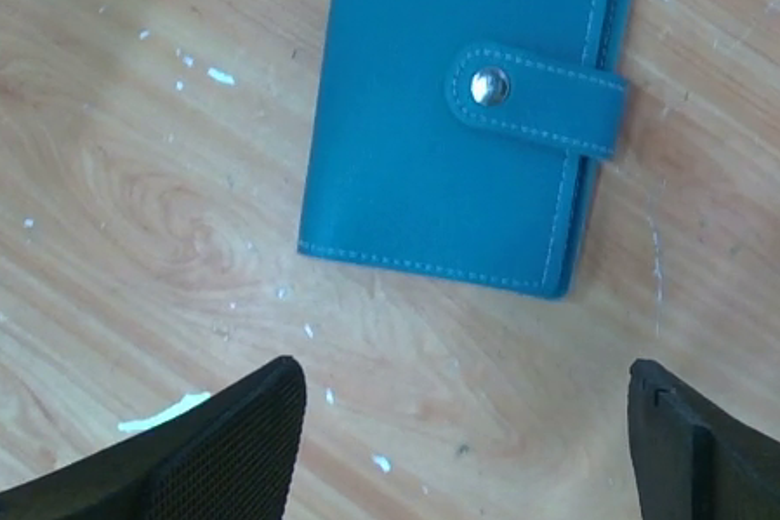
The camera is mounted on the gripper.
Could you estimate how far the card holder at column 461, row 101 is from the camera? approximately 0.192 m
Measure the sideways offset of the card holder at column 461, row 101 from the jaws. left 0.003 m
